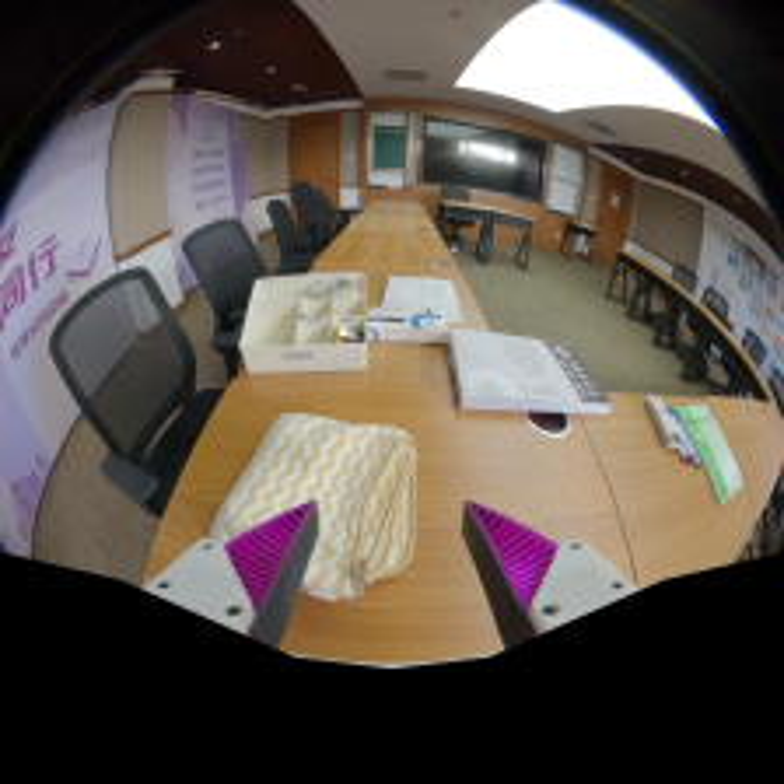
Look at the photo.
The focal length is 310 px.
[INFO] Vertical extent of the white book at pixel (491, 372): 2.6 centimeters
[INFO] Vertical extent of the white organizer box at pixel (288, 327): 10.6 centimeters
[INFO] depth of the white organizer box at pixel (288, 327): 52.7 centimeters
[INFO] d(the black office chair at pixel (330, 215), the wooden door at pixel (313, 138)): 296.6 centimeters
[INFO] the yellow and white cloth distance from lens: 30.8 centimeters
